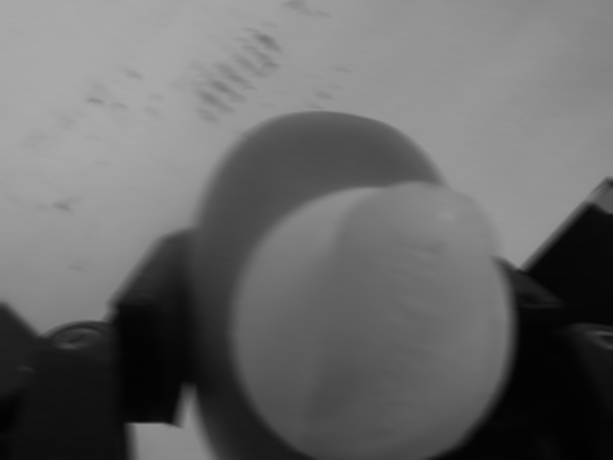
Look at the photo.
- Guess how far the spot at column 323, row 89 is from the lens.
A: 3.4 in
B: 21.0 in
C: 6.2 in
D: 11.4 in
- D
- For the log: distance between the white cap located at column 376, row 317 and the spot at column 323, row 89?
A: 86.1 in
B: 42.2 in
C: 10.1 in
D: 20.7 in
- C
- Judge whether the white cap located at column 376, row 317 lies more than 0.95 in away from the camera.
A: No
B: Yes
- B
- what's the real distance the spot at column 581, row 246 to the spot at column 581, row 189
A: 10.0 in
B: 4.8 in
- B
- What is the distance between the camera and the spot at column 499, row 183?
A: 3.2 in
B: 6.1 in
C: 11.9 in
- C
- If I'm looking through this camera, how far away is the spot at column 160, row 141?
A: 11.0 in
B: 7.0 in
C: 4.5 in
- A
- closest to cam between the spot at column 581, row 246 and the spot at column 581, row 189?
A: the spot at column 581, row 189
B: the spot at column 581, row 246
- A
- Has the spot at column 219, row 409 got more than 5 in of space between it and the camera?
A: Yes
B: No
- B
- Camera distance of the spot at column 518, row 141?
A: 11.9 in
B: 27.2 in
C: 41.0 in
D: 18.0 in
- A
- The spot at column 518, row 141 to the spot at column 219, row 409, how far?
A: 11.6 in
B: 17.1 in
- A
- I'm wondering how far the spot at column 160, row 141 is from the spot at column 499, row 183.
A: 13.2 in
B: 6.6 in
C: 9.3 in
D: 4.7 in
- C
